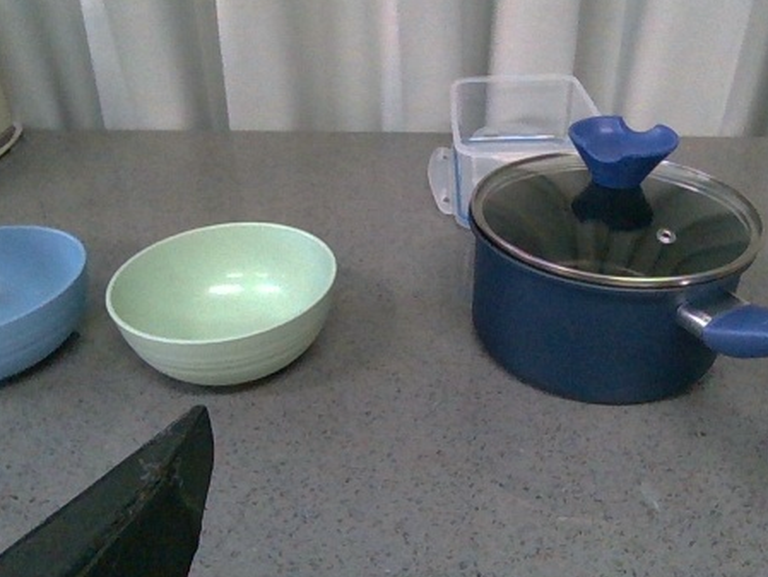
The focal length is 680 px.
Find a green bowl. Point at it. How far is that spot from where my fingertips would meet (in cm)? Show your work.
Where the fingertips would meet: pixel (476, 425), depth ≈ 10.0 cm
Green bowl: pixel (221, 302), depth ≈ 46.1 cm
Ahead = object depth − fingertip depth = 46.1 − 10.0 = 36.1 cm
Right of the fingertips ≈ -14.5 cm
Down from the fingertips ≈ -0.2 cm
Distance = √(ahead² + right² + down²) = √(36.1² + (-14.5)² + (-0.2)²) = 38.9 cm
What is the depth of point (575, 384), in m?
0.39
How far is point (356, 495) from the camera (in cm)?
33.6
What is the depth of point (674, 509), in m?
0.33
